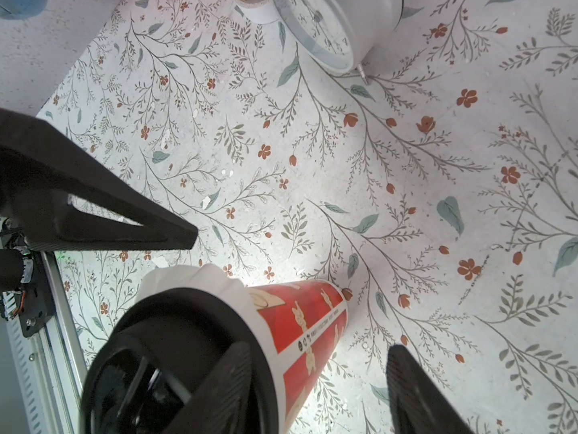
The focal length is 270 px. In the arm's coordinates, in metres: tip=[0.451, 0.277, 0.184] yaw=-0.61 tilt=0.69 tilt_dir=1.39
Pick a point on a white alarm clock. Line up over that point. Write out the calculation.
White alarm clock: at (338, 9)
Going straight down, the gripper lands at: (378, 294)
Error right in the picture ≈ -0.011 m
Error up in the picture ≈ 0.197 m
Picture right, in the arm's axes = (cos(yaw), sin(yaw)) = (cos(-0.61), sin(-0.61)) = (0.820, -0.573)
Picture up, in the arm's axes = (-sin(yaw), cos(yaw)) = (0.573, 0.820)
Move = error right × picture right + error up × picture up = -0.011 × (0.820, -0.573) + 0.197 × (0.573, 0.820) = (0.104, 0.168) m
Goal = tip + move = (0.451, 0.277) + (0.104, 0.168) = (0.555, 0.445) m
Length of the move = √(0.104² + 0.168²) = 0.198 m
Lined up before moving (within 0.02 m)? 0.198 ≥ 0.02, so no
